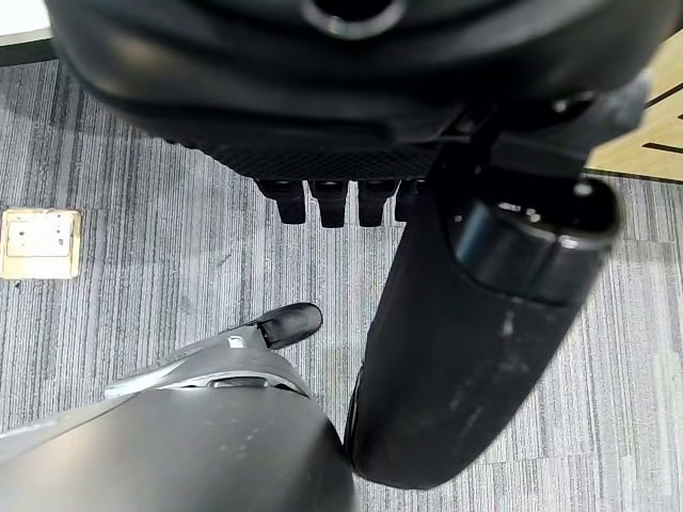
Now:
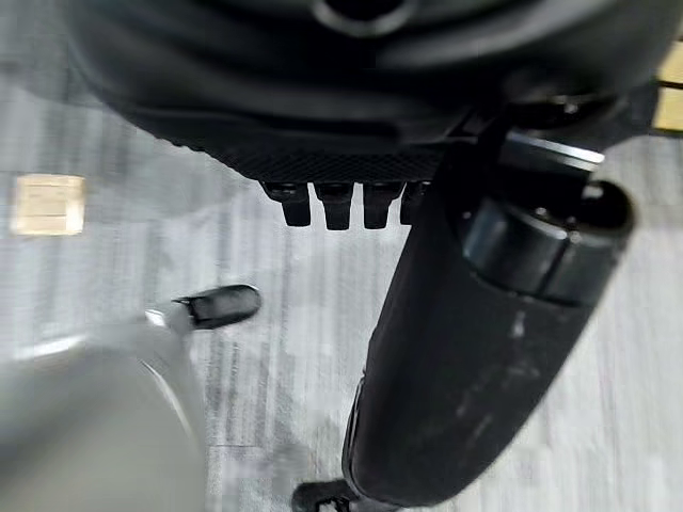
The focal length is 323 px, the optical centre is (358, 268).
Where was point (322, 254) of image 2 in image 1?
[343, 289]
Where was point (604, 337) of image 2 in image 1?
[588, 355]
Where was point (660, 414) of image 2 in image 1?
[631, 419]
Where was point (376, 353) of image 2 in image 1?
on the gripper
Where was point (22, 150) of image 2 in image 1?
[4, 181]
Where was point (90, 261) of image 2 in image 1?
[95, 306]
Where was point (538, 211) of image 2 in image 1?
on the gripper
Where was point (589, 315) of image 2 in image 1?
on the gripper
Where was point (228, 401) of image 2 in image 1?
hidden
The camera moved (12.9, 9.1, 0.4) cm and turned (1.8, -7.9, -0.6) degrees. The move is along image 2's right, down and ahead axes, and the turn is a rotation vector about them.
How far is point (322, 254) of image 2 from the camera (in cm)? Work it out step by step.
Match in image 1: (343, 289)
Lens distortion: small
Without the rotation = (343, 289) rotated by (-1.8, 7.9, 0.6) degrees = (387, 299)
Shift in x = 387 − 322 = 65 px
Pixels from centre = 387 − 358 = 29 px
Depth = (focal length × move right − pixels from centre × move ahead) / shift = (323 × 12.9 − 29 × 0.4) / 65 = (4166.7 − 11.6) / 65 = 4155.1 / 65 = 63.9 cm
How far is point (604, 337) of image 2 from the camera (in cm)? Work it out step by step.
Match in image 1: (588, 355)
Lens distortion: small
Without the rotation = (588, 355) rotated by (-1.8, 7.9, 0.6) degrees = (665, 380)
Shift in x = 665 − 604 = 61 px
Pixels from centre = 665 − 358 = 307 px
Depth = (focal length × move right − pixels from centre × move ahead) / shift = (323 × 12.9 − 307 × 0.4) / 61 = (4166.7 − 122.8) / 61 = 4043.9 / 61 = 66.3 cm
